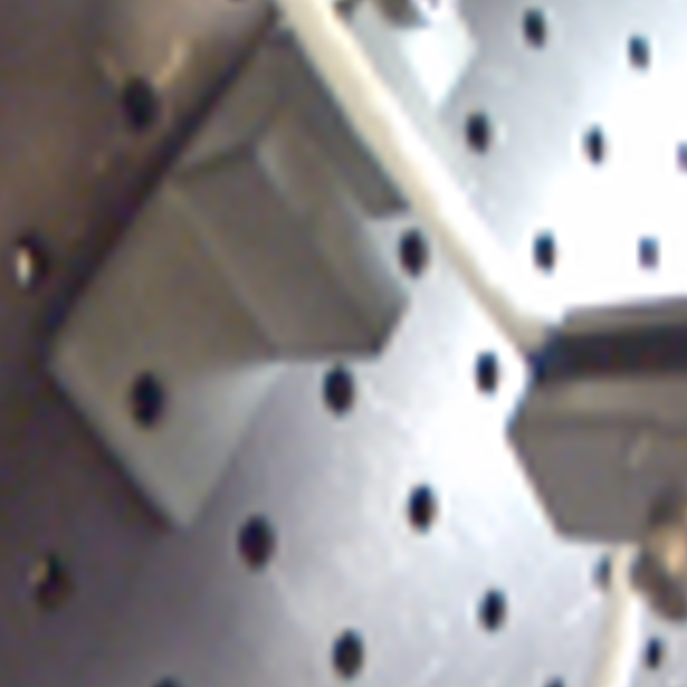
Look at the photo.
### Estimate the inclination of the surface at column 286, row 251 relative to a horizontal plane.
87 deg

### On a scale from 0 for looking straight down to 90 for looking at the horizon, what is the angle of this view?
36 deg

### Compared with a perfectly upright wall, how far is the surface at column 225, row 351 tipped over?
88 deg

